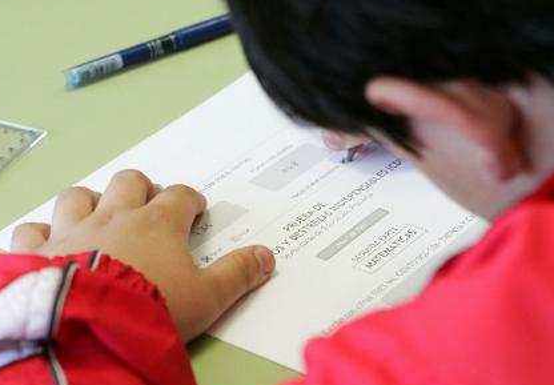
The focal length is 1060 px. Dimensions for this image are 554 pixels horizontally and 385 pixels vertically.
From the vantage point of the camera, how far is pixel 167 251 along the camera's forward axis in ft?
2.41

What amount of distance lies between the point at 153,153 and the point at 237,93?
11cm

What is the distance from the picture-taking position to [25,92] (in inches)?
39.0

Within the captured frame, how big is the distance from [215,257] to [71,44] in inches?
15.9

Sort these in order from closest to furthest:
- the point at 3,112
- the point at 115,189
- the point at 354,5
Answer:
the point at 354,5 → the point at 115,189 → the point at 3,112

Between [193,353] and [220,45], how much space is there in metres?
0.43

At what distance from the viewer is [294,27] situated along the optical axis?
0.53 metres

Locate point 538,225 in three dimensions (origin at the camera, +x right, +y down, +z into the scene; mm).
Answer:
(104, 13, 427)

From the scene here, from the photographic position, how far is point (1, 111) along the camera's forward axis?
97 cm

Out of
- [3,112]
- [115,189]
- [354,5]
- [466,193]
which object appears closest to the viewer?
[354,5]

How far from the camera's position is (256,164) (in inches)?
33.2

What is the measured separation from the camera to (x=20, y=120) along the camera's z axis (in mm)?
949

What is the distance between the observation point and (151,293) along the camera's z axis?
0.67 meters

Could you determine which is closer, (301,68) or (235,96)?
(301,68)

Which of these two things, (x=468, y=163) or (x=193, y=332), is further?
(x=193, y=332)

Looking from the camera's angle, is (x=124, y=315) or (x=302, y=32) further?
(x=124, y=315)

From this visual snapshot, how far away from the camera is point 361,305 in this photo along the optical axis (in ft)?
2.22

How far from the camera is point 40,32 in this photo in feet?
3.58

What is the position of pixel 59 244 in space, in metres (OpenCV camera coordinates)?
(-0.16, 0.04, 0.75)

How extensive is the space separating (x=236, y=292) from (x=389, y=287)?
0.10m

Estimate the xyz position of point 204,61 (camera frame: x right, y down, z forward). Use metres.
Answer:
(-0.07, -0.12, 1.00)

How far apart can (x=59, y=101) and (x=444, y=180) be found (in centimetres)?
48

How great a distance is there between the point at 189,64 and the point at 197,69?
14 millimetres
